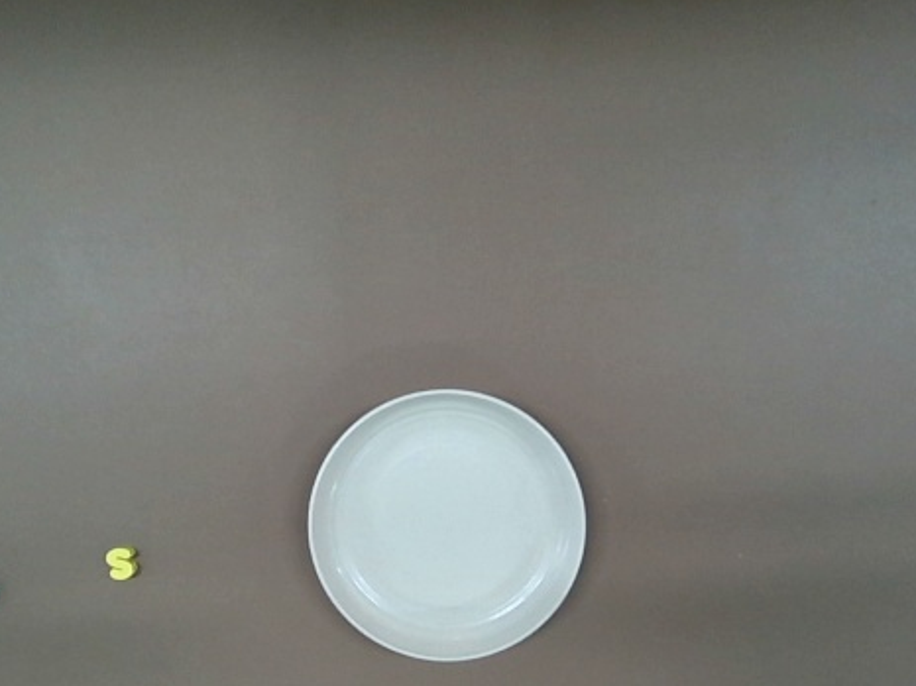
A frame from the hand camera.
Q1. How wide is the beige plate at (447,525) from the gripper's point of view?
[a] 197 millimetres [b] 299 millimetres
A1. [a]

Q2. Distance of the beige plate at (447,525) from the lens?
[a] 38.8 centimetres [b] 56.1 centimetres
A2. [b]

